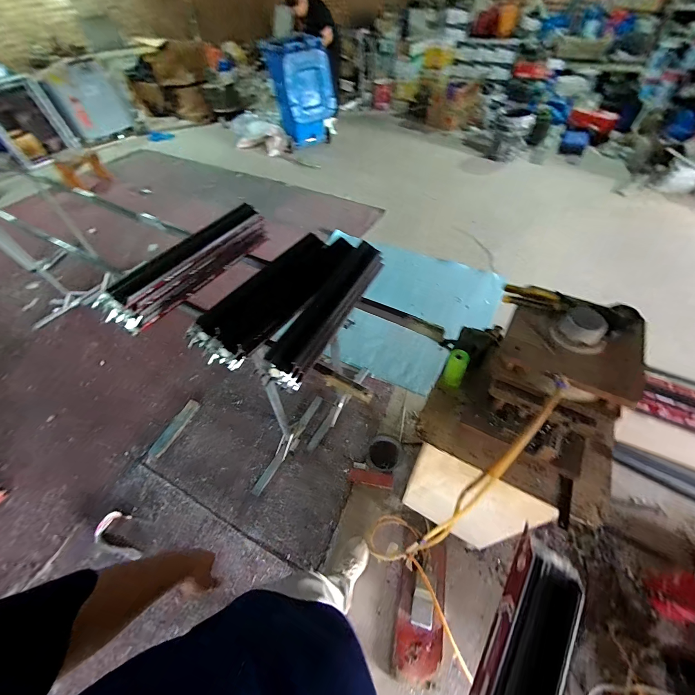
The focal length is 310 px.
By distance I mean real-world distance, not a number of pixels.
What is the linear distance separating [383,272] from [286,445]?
1520 mm

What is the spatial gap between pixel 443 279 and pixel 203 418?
191.7 cm

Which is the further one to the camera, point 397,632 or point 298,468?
point 298,468

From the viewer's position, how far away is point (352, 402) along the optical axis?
1.799 meters

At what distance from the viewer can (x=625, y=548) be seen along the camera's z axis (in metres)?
1.303

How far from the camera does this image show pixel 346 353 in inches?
81.06

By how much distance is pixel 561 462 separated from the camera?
67.2cm

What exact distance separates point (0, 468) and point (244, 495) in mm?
1460

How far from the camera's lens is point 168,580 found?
19.84 inches

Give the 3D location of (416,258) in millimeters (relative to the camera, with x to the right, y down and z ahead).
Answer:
(533, -691, 2390)

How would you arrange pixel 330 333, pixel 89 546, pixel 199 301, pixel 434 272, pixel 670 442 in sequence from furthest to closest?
pixel 434 272 → pixel 670 442 → pixel 89 546 → pixel 199 301 → pixel 330 333

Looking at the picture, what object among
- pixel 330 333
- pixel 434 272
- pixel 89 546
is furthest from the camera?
pixel 434 272

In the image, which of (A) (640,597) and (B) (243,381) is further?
(B) (243,381)

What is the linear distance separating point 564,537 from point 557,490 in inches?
37.82

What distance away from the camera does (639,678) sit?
825 mm

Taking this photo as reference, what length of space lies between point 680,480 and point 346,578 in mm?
1808

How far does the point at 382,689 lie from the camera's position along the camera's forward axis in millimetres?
1095

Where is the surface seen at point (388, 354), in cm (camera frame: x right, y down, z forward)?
(27.6, 4.6, 210.0)

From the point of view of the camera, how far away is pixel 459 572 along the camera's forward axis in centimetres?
132.1

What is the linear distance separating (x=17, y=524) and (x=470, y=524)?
7.427ft

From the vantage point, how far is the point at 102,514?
5.030 ft

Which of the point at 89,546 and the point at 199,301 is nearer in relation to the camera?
the point at 199,301

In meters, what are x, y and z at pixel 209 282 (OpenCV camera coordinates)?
(-0.498, -0.233, 1.111)
